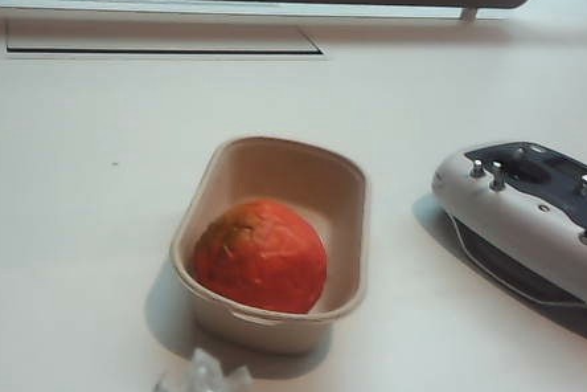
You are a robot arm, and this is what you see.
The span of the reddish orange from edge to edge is 0.072 m.
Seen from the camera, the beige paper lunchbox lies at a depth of 0.459 m.
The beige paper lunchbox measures 0.112 m across.
